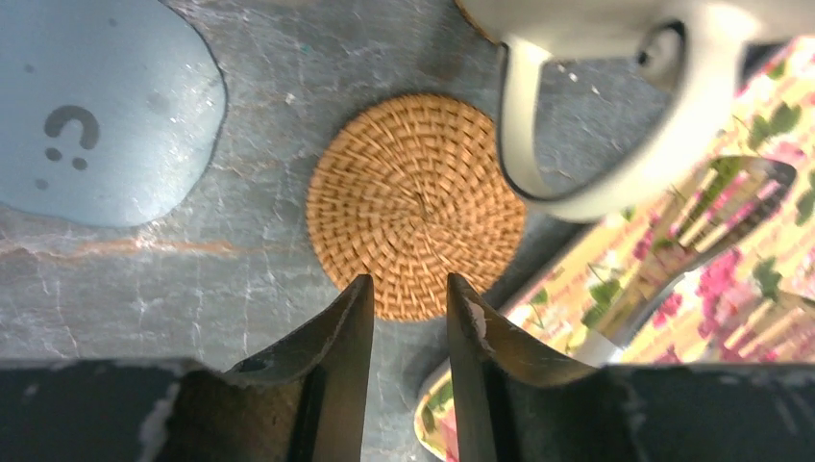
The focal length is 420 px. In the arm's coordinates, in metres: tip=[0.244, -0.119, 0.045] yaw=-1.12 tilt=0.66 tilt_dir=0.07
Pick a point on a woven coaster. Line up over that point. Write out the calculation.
Woven coaster: at (417, 212)
Going straight down, the gripper lands at: (388, 256)
Offset right in the image ≈ 0.013 m
Offset up in the image ≈ 0.018 m
Image right, in the arm's axes = (cos(yaw), sin(yaw)) = (cos(-1.12), sin(-1.12)) = (0.436, -0.900)
Image up, in the arm's axes = (-sin(yaw), cos(yaw)) = (0.900, 0.436)
Move = offset right * image right + offset up * image up = 0.013 * (0.436, -0.900) + 0.018 * (0.900, 0.436) = (0.022, -0.004) m
Target = tip + move = (0.244, -0.119) + (0.022, -0.004) = (0.266, -0.123) m
Length of the move = sqrt(0.022^2 + (-0.004)^2) = 0.022 m
Already lined up (within 0.02 m)? 0.022 >= 0.02, so no
